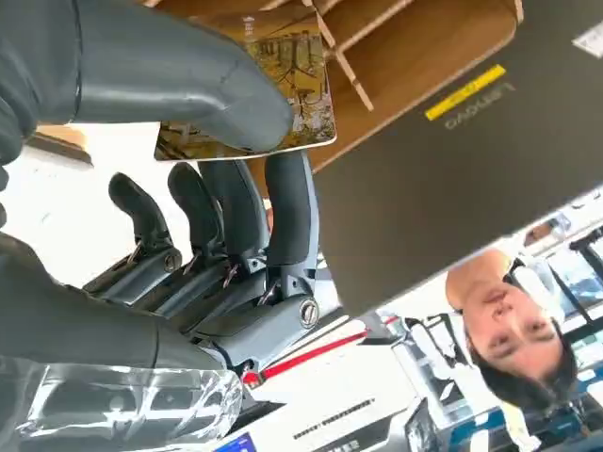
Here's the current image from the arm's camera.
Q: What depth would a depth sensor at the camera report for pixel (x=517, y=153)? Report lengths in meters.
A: 0.310
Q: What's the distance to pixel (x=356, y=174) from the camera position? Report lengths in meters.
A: 0.377
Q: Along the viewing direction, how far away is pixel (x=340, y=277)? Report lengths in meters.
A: 0.338
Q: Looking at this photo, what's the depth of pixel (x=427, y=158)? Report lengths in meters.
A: 0.348
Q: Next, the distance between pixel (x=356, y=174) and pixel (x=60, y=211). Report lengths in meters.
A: 0.280
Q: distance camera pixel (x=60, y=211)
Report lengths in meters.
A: 0.376
